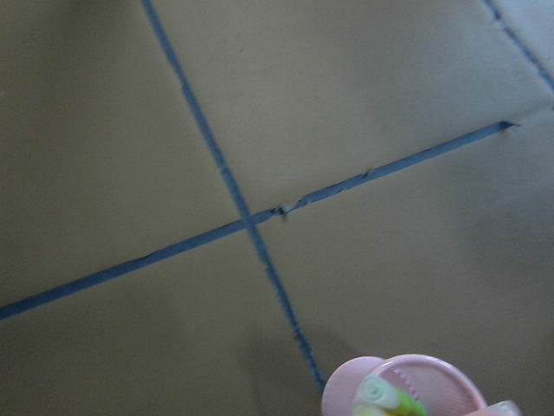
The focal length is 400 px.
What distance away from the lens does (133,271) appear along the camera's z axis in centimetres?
35.3

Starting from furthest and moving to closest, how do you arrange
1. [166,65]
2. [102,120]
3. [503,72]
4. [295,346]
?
[503,72]
[166,65]
[102,120]
[295,346]

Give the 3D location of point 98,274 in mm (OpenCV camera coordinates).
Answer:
(-156, 55, 349)

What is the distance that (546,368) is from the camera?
35.9 centimetres

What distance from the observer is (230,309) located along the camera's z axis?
350 mm

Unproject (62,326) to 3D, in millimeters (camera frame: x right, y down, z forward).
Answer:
(-178, 96, 333)

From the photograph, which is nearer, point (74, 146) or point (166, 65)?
point (74, 146)

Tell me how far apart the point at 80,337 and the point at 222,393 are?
12.6 cm

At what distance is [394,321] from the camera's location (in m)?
0.36

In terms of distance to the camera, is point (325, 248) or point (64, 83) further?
point (64, 83)

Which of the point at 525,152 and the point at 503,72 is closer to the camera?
the point at 525,152

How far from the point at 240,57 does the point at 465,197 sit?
279mm

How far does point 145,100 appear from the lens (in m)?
0.41

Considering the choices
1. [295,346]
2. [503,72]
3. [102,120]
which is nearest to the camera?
[295,346]

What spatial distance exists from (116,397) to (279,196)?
0.22 m

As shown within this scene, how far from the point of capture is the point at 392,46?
46.6 cm

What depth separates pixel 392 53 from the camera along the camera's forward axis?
0.46 m

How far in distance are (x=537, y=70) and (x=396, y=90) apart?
183 mm

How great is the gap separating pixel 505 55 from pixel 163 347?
1.625 feet

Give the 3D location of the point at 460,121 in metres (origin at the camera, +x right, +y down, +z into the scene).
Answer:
(0.199, -0.097, 0.439)

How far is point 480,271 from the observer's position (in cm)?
38.4

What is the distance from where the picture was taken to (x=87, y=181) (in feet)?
1.23

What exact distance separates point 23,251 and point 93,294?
7.4 cm
